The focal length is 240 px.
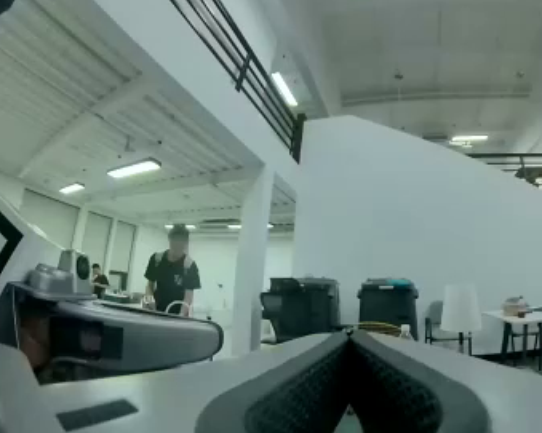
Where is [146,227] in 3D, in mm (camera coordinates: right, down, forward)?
(-3769, 330, 7424)

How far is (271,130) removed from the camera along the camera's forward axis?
299.7 centimetres

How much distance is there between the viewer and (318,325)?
2.196 m

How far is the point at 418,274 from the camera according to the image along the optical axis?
2504mm

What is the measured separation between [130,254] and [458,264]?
7.947 meters

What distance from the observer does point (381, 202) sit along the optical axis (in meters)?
2.937

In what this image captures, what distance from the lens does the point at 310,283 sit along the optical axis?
2385 millimetres

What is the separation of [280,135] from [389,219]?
210.8 centimetres

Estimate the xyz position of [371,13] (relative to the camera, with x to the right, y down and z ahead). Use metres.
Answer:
(1.659, -3.995, 3.601)

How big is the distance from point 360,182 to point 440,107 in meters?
4.804

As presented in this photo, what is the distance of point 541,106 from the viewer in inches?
128.18

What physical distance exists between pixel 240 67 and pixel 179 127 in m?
0.952

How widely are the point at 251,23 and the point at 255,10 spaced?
12.22 inches

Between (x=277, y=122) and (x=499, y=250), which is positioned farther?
(x=277, y=122)

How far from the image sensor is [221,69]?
86.80 inches

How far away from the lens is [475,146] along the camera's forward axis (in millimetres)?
5742

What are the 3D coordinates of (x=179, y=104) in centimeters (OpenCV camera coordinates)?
(-80.1, -91.8, 200.2)

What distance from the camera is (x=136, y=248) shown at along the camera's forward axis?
23.398 feet

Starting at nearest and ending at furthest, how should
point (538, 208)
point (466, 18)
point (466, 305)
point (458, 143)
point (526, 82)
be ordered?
1. point (466, 305)
2. point (538, 208)
3. point (466, 18)
4. point (526, 82)
5. point (458, 143)

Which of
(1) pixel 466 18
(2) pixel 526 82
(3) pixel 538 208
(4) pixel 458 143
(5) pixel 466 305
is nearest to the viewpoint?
(5) pixel 466 305

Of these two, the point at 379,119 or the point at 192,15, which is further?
the point at 379,119

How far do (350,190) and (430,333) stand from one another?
2.063m

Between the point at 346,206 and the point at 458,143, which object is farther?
the point at 458,143
